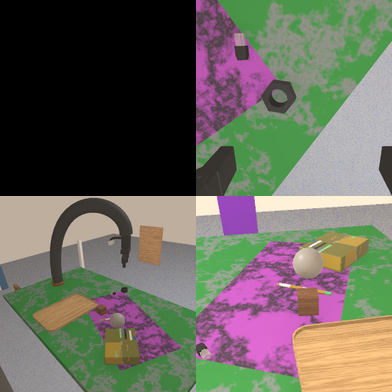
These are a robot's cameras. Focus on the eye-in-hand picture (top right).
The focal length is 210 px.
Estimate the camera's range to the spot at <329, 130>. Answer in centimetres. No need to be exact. ~124 cm
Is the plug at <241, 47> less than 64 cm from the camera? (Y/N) Y
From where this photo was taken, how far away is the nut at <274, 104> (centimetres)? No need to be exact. ~28 cm
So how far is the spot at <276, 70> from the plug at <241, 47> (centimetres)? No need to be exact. ~5 cm
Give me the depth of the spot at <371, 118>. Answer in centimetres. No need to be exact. ~119 cm
